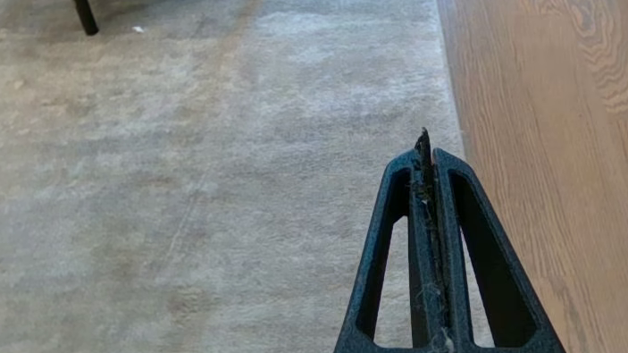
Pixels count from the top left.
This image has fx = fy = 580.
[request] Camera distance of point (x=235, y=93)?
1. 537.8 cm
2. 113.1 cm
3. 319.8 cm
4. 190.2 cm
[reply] 2
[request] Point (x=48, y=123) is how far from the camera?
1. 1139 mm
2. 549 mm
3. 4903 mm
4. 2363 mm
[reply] 1
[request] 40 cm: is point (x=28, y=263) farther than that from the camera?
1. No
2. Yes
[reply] 2
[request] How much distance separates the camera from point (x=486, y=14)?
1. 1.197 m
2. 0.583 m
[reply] 1
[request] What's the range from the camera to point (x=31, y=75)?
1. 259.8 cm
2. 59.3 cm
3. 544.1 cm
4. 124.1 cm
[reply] 4
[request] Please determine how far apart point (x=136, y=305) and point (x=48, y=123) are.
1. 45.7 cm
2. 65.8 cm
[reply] 1
